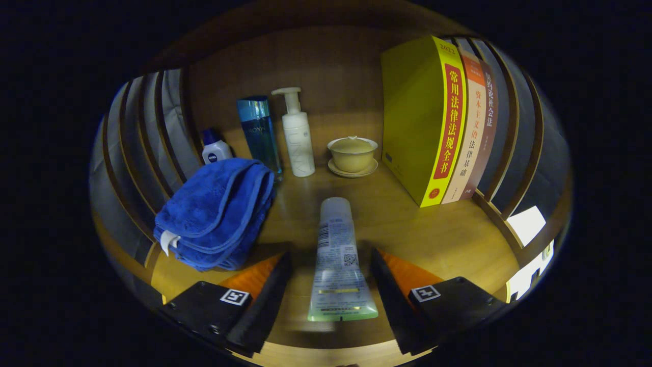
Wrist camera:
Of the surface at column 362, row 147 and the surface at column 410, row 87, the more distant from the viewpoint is the surface at column 362, row 147.
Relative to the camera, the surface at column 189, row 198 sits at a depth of 152 mm.
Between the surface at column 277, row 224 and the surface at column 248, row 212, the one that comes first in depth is the surface at column 248, row 212.
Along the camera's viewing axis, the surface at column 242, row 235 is 150 mm out.
